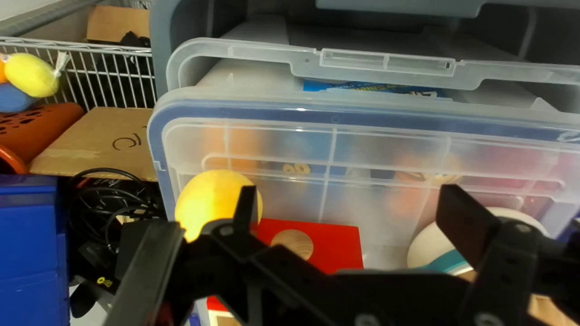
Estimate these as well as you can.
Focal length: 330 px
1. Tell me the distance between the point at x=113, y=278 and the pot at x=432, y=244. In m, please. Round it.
approx. 0.49 m
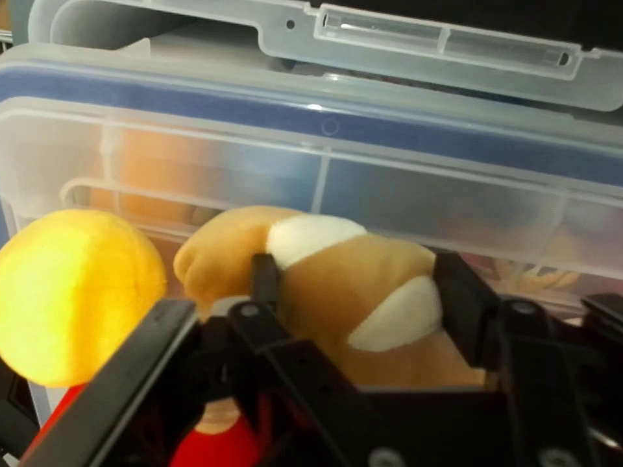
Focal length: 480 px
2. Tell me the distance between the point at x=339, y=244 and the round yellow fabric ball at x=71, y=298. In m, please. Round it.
approx. 0.09 m
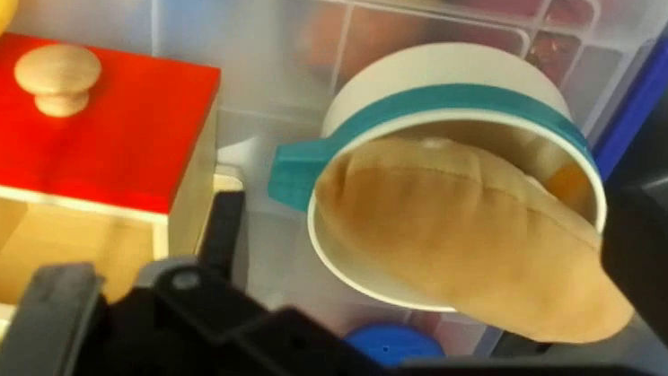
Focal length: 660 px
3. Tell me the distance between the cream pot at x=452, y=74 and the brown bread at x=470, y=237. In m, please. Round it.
approx. 0.07 m
